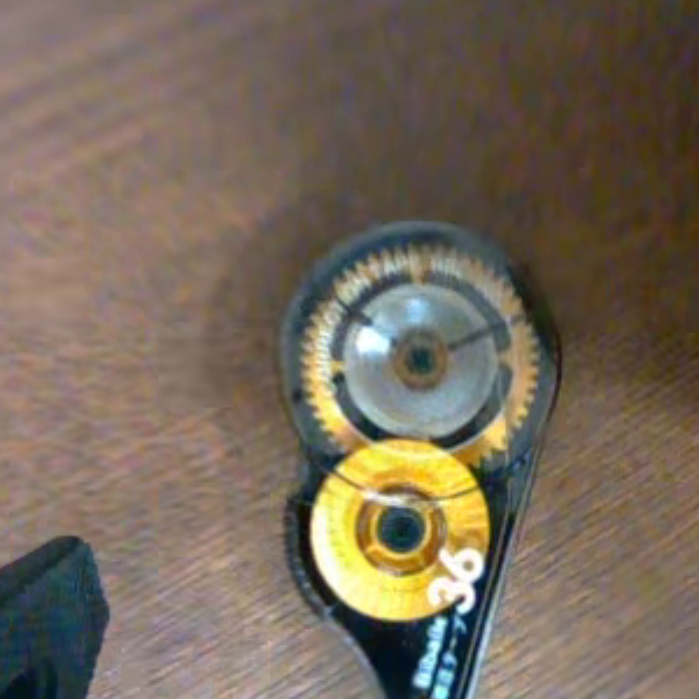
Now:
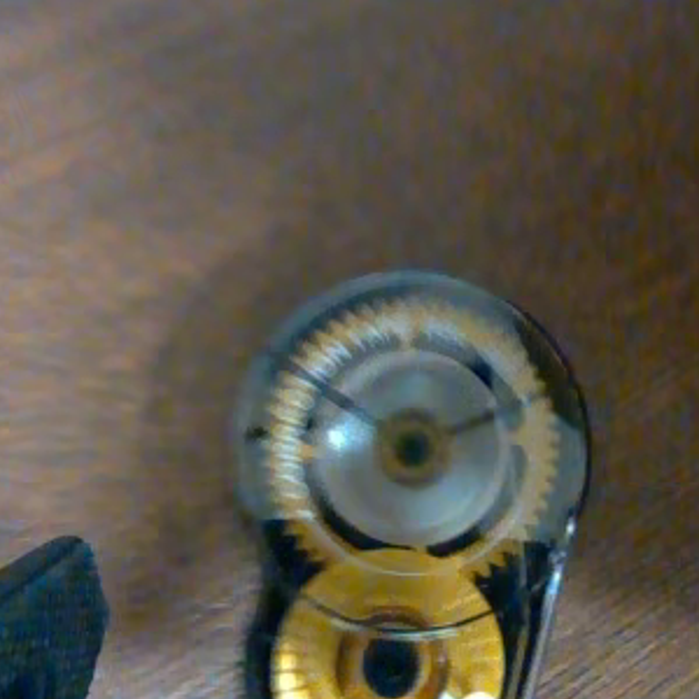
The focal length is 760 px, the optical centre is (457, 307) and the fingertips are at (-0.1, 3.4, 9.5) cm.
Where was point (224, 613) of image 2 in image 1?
[269, 494]
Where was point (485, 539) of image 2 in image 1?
[478, 434]
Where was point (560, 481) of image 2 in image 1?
[538, 393]
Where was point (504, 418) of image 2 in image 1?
[493, 337]
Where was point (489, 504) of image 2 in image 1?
[480, 406]
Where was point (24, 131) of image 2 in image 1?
[108, 109]
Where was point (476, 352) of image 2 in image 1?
[471, 285]
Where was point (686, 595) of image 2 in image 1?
[643, 489]
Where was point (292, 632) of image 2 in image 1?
[324, 502]
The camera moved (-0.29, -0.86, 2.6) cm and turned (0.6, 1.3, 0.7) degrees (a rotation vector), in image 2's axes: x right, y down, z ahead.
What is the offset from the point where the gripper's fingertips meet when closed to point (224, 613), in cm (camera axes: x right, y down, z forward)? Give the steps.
Same point in image 1: (269, 494)
Lens distortion: small
Without the rotation = (269, 494) rotated by (-0.6, -1.3, -0.7) degrees = (252, 506)
Parallax in y = 506 - 613 = -107 px
Pixels from centre = 506 - 307 = 199 px
Depth = (focal length * move down - pixels from centre * move ahead) / parallax = (760 * (-0.86) - 199 * 2.6) / (-107) = (-653.6 - 517.4) / (-107) = -1171 / (-107) = 10.9 cm
Right of the camera = (x - centre x) * depth / focal length = (224 - 457) * 10.9 / 760 = -3.3 cm
Down from the camera = (y - centre y) * depth / focal length = (613 - 307) * 10.9 / 760 = 4.4 cm
From the fingertips = (right, down, depth) - fingertips = (-3.3, 4.4, 10.9) - (-0.1, 3.4, 9.5) = (-3.2, 1.0, 1.4) cm
Between the fingers? maybe
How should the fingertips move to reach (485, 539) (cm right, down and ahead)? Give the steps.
Same point in image 1: (478, 434)
Lens distortion: small
Without the rotation = (478, 434) rotated by (-0.6, -1.3, -0.7) degrees = (462, 442)
Parallax in y = 442 - 539 = -97 px
Pixels from centre = 442 - 307 = 135 px
Depth = (focal length * move down - pixels from centre * move ahead) / parallax = (760 * (-0.86) - 135 * 2.6) / (-97) = (-653.6 - 351) / (-97) = -1004.6 / (-97) = 10.4 cm
Right of the camera = (x - centre x) * depth / focal length = (485 - 457) * 10.4 / 760 = 0.4 cm
Down from the camera = (y - centre y) * depth / focal length = (539 - 307) * 10.4 / 760 = 3.2 cm
From the fingertips = (right, down, depth) - fingertips = (0.4, 3.2, 10.4) - (-0.1, 3.4, 9.5) = (0.5, -0.2, 0.9) cm
Between the fingers? maybe
